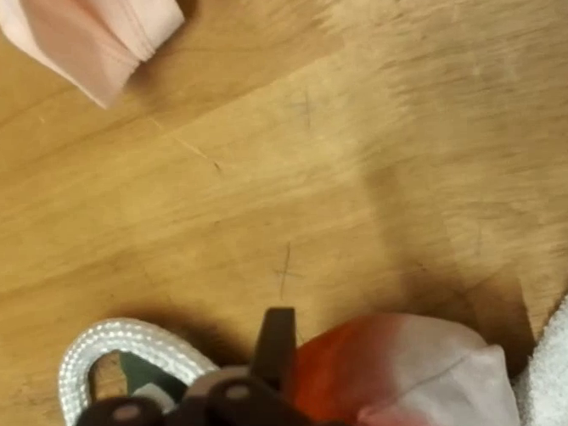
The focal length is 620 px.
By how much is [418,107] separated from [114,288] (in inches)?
6.32

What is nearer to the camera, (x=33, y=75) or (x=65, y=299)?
(x=33, y=75)

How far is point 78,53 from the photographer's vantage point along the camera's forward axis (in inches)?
8.54

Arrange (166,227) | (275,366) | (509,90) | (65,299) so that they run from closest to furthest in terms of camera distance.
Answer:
(275,366), (509,90), (166,227), (65,299)

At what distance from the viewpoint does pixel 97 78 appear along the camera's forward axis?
22.3 cm

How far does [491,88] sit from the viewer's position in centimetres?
18.4

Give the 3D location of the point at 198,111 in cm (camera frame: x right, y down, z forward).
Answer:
(-3.0, -3.6, 23.1)

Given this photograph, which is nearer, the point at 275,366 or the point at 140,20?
the point at 275,366

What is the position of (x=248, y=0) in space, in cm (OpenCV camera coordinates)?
(-1.1, -6.9, 20.9)

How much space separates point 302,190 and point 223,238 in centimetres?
4.2

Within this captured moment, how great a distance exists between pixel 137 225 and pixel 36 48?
3.16 inches

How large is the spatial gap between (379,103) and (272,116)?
0.039 m

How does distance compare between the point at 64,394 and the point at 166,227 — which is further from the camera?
the point at 64,394

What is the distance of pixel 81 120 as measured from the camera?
257mm

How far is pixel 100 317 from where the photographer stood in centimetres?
29.3

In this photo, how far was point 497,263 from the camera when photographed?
20.1cm

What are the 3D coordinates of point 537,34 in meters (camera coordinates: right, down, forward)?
(0.072, -0.051, 0.173)

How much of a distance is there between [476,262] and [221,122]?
0.103 meters

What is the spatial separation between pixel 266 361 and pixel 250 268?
0.390ft

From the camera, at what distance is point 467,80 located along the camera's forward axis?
186 mm

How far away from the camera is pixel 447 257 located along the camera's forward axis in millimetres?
208

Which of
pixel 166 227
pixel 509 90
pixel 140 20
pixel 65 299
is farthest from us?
pixel 65 299

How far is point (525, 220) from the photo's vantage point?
0.192 m
